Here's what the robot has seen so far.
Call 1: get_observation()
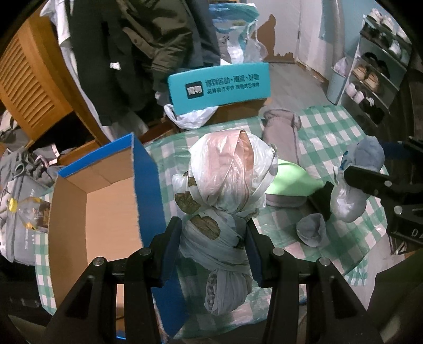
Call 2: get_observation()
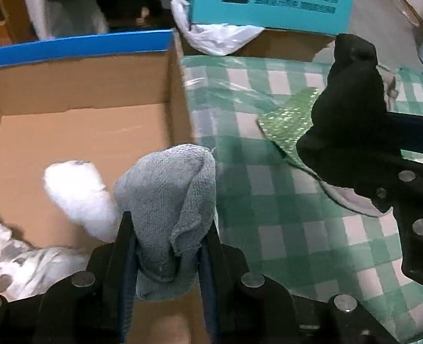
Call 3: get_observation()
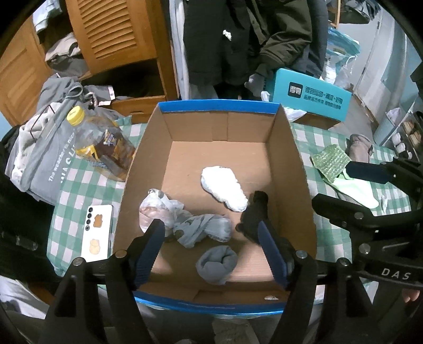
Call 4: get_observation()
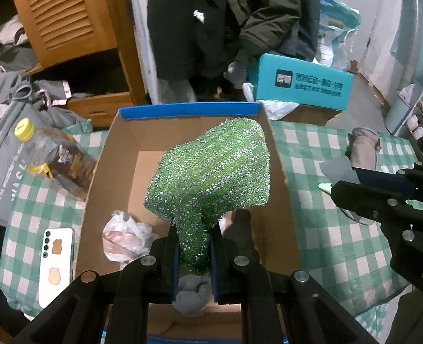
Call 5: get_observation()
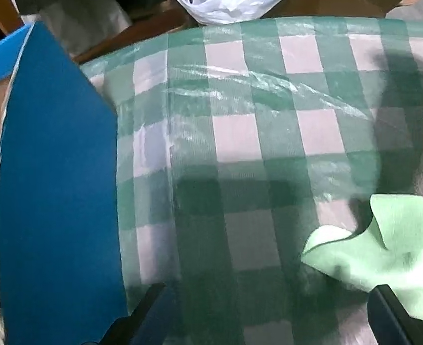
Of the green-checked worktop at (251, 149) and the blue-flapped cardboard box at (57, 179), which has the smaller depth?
the blue-flapped cardboard box
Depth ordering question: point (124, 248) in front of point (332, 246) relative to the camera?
no
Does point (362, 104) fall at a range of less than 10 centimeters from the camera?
no
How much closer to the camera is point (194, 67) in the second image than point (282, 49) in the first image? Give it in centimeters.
80.3 centimeters
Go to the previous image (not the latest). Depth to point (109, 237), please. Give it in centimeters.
21.5 centimeters
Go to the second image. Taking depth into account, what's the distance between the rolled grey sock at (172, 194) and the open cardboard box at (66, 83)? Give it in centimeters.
25.7 centimeters
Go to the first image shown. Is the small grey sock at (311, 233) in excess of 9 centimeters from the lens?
yes
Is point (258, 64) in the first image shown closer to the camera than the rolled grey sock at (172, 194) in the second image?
no
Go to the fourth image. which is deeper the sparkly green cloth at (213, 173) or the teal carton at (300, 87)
the teal carton
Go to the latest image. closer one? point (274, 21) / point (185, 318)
point (185, 318)
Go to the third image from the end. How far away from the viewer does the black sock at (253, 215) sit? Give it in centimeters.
24.3 centimeters
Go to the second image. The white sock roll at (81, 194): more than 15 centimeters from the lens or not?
yes
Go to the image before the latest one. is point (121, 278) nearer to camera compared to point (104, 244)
yes
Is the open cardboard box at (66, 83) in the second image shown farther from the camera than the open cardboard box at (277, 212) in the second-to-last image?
yes
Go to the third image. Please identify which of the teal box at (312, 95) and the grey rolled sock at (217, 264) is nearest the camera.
the grey rolled sock
